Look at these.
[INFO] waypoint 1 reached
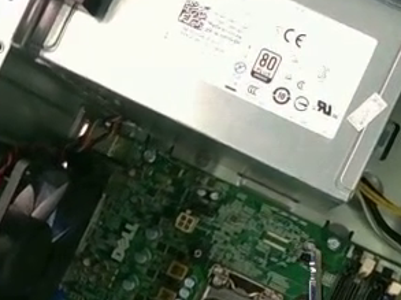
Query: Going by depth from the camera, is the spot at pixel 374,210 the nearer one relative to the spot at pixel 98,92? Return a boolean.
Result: false
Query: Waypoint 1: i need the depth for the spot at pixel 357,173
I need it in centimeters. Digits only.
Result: 20.3
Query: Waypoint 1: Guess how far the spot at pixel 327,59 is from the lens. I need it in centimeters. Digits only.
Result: 21.1
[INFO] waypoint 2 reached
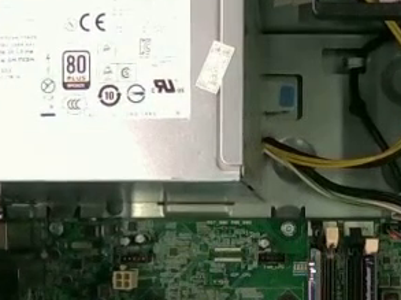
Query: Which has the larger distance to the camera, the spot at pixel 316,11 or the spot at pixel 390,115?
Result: spot at pixel 390,115
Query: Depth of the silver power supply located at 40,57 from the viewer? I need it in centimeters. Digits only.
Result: 18.1
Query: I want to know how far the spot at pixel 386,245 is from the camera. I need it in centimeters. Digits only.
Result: 28.9
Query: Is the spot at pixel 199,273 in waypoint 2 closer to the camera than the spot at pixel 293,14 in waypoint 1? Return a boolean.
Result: false
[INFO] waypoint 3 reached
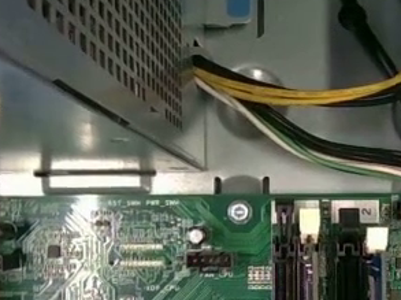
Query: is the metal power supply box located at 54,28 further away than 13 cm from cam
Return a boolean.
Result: false
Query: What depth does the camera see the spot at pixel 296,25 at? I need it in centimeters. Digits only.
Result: 20.1
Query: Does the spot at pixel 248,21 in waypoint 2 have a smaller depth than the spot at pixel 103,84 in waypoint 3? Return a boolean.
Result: false
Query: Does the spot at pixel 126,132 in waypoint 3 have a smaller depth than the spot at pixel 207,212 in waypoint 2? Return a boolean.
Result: true
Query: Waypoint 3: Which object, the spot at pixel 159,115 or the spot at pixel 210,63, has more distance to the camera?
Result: spot at pixel 210,63
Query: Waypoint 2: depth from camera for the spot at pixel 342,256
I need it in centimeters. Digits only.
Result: 28.5
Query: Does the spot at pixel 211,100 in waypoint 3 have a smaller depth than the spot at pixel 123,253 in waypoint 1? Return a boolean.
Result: true
